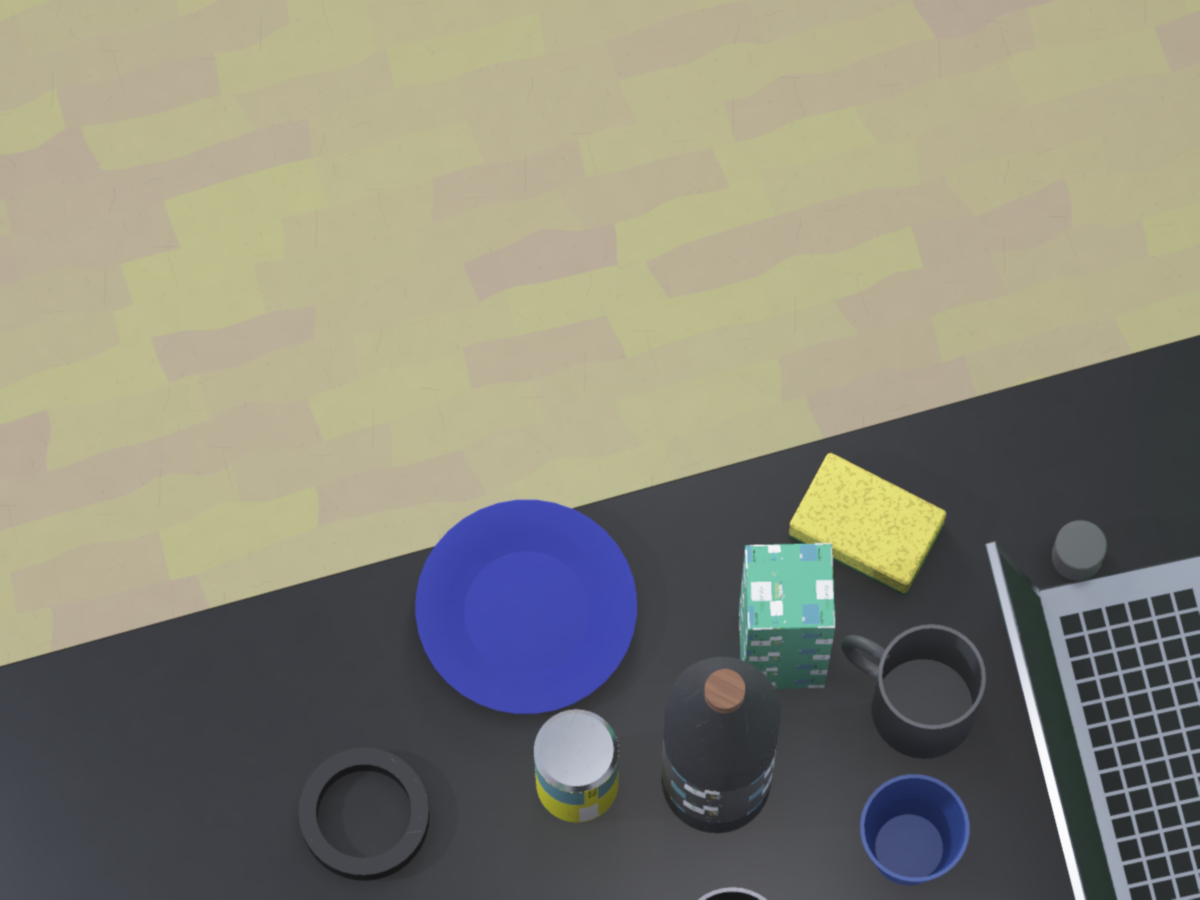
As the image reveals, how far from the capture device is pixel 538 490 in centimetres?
479.9

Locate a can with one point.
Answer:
(576, 765)

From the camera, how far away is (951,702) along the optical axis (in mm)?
3793

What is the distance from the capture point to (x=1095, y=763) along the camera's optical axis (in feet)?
12.370

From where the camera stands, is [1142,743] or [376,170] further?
[376,170]

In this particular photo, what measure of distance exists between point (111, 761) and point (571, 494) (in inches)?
43.09

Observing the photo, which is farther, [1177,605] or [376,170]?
[376,170]

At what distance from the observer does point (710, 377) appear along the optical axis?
483.2 centimetres

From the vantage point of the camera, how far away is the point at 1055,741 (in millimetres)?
3638

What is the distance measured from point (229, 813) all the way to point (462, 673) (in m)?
0.218

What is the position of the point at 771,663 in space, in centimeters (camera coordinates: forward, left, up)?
(371.7, -13.5, -16.9)

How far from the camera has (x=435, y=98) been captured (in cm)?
492.0

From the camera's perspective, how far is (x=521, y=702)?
3.779m

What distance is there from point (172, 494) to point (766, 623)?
1.317 metres

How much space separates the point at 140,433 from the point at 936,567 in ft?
4.074

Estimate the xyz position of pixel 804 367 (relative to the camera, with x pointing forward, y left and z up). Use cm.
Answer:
(483.5, -21.0, 8.5)

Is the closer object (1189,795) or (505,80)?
(1189,795)

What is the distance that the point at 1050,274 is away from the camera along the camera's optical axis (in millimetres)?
4863
